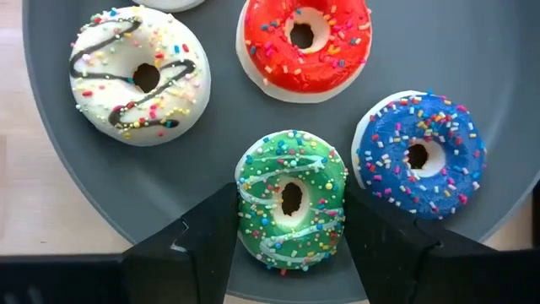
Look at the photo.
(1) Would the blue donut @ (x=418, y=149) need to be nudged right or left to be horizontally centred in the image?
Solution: Left
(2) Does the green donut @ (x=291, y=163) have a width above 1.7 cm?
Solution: Yes
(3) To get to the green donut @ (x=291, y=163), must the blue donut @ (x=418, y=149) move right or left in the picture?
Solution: Left
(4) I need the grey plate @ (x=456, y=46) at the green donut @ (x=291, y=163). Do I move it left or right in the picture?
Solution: Left
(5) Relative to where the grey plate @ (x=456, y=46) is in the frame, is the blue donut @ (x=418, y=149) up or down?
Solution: Down
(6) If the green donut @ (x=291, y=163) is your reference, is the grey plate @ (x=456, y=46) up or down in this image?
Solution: Up
